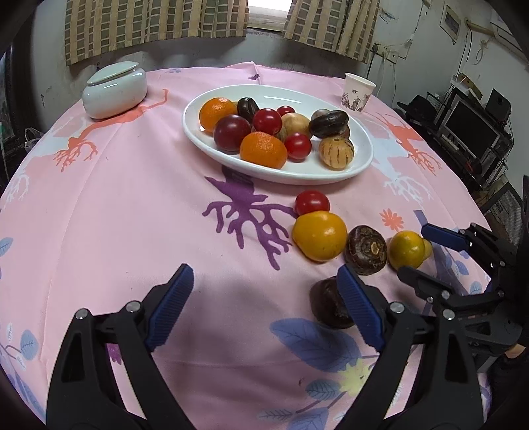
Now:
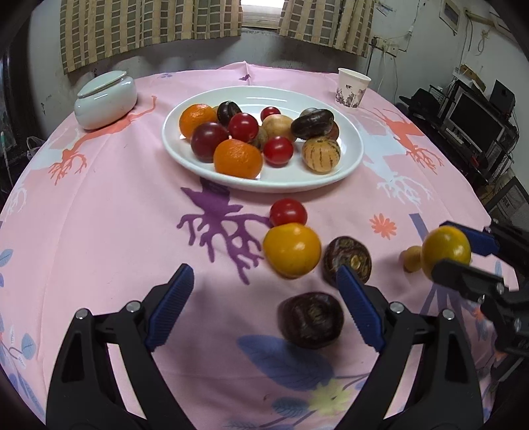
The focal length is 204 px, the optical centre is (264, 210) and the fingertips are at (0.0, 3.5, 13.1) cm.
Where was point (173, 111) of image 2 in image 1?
[190, 104]
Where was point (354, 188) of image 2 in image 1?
[365, 185]
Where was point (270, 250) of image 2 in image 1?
[300, 236]
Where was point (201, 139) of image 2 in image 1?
[225, 131]
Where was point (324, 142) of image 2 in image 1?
[340, 141]
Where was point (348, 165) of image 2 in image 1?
[361, 163]
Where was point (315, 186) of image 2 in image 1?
[333, 180]
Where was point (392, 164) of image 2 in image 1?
[396, 165]
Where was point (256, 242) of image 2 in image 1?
[283, 230]
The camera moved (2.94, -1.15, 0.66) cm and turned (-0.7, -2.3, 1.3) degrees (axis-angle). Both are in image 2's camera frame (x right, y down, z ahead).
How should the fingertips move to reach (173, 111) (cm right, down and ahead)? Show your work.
Match in image 1: (190, 104)
Lens distortion: too large to triangulate
Estimated depth ≈ 23.0 cm
Right of the camera ≈ -12.2 cm
Down from the camera ≈ -13.1 cm
Offset = (right, down, depth) - fingertips = (-12.2, -13.1, 23.0) - (0.0, 3.5, 13.1) = (-12.2, -16.6, 9.9) cm
Between the fingers? no
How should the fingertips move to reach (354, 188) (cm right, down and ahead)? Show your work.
Match in image 1: (365, 185)
Lens distortion: too large to triangulate
Estimated depth ≈ 21.9 cm
Right of the camera ≈ 10.5 cm
Down from the camera ≈ -2.5 cm
Offset = (right, down, depth) - fingertips = (10.5, -2.5, 21.9) - (0.0, 3.5, 13.1) = (10.5, -6.0, 8.8) cm
Between the fingers? no
